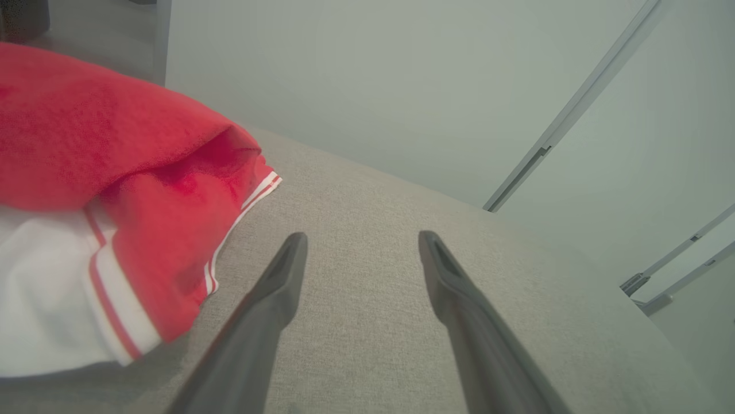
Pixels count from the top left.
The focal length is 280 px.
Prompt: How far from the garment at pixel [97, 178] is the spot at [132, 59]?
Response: 170.8 centimeters

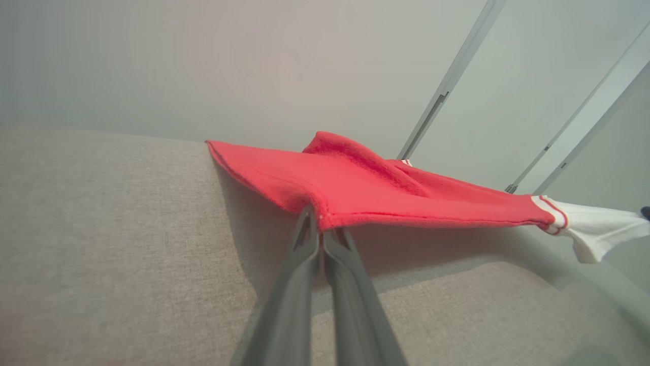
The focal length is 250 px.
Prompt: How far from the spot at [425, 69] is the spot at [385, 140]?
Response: 21.6 centimeters

